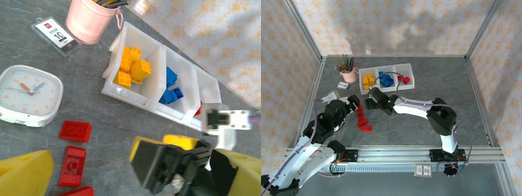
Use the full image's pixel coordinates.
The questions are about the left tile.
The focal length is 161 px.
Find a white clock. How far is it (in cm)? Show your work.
Pixel: (28, 96)
Edges: (23, 124), (34, 68)
Apparent size = sqrt((34 - 23)^2 + (124 - 68)^2) = 57 px
Physical size: about 9.4 cm
Distance = focal length * physical size / apparent size = 161 * 9.4 / 57 = 26.6 cm
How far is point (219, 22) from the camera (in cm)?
55.1
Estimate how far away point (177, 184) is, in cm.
17.8
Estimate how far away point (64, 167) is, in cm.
25.7
